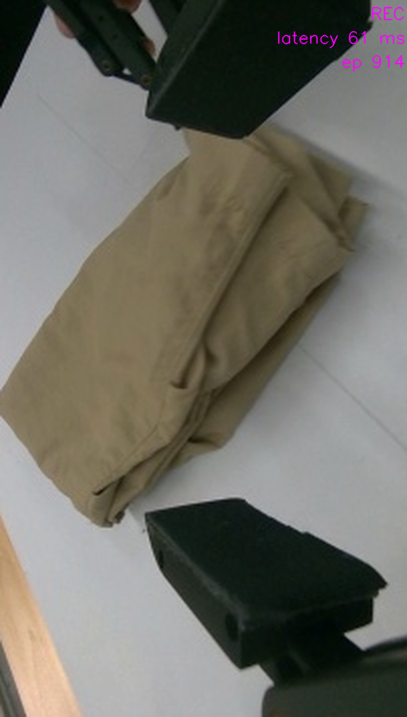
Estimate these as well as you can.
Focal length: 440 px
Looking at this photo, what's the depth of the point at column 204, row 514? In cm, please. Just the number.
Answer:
9.3
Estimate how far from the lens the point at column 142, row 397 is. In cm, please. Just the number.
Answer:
24.7
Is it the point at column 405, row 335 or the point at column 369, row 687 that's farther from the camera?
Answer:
point at column 405, row 335
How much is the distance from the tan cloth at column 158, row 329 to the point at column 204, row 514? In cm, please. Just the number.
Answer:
14.5
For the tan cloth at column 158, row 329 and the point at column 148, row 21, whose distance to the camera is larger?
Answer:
point at column 148, row 21
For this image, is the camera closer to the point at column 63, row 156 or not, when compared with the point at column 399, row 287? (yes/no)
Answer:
No
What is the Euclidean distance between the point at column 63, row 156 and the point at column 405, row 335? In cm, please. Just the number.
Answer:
34.1
